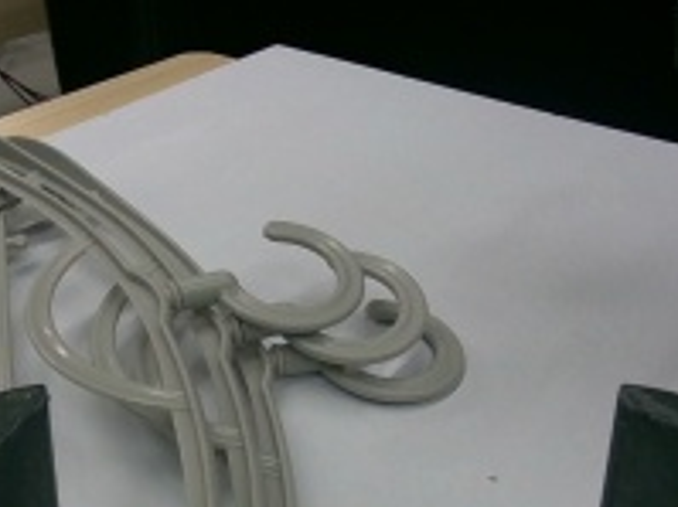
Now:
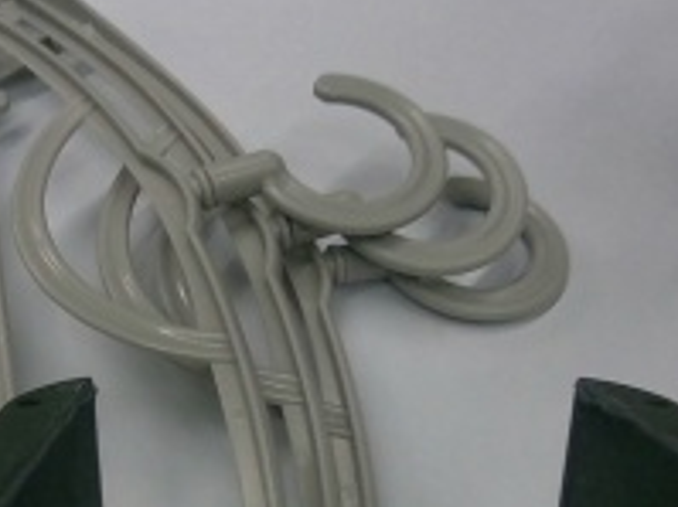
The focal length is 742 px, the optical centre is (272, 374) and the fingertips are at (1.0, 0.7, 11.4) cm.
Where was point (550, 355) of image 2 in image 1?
[449, 428]
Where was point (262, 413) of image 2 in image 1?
[209, 452]
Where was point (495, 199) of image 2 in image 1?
[402, 308]
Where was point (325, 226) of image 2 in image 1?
[267, 325]
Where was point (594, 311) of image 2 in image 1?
[486, 397]
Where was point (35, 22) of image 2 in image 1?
[54, 187]
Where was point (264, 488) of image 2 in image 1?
out of view
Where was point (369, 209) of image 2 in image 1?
[302, 312]
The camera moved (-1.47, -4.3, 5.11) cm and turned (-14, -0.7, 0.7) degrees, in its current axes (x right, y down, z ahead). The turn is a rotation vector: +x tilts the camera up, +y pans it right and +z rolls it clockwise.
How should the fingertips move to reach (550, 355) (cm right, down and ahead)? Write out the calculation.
Match in image 1: (449, 428)
Lens distortion: small
Without the rotation = (449, 428) rotated by (14, 0.7, -0.7) degrees = (460, 243)
Parallax in y = 243 − 355 = -112 px
Pixels from centre = 243 − 374 = -131 px
Depth = (focal length × move down − pixels from centre × move ahead) / parallax = (742 × (-4.3) − (-131) × 5.11) / (-112) = (-3190.6 − (-669.41)) / (-112) = -2521.19 / (-112) = 22.5 cm
Right of the camera = (x − centre x) × depth / focal length = (550 − 272) × 22.5 / 742 = 8.4 cm
Down from the camera = (y − centre y) × depth / focal length = (355 − 374) × 22.5 / 742 = -0.6 cm
From the fingertips = (right, down, depth) − fingertips = (8.4, -0.6, 22.5) − (1.0, 0.7, 11.4) = (7.4, -1.3, 11.1) cm
Between the fingers? no
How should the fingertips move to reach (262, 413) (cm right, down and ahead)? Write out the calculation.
Match in image 1: (209, 452)
Lens distortion: small
Without the rotation = (209, 452) rotated by (14, 0.7, -0.7) degrees = (218, 270)
Parallax in y = 270 − 413 = -143 px
Pixels from centre = 270 − 374 = -104 px
Depth = (focal length × move down − pixels from centre × move ahead) / parallax = (742 × (-4.3) − (-104) × 5.11) / (-143) = (-3190.6 − (-531.44)) / (-143) = -2659.16 / (-143) = 18.6 cm
Right of the camera = (x − centre x) × depth / focal length = (262 − 272) × 18.6 / 742 = -0.3 cm
Down from the camera = (y − centre y) × depth / focal length = (413 − 374) × 18.6 / 742 = 1.0 cm
From the fingertips = (right, down, depth) − fingertips = (-0.3, 1.0, 18.6) − (1.0, 0.7, 11.4) = (-1.3, 0.3, 7.2) cm
Between the fingers? no
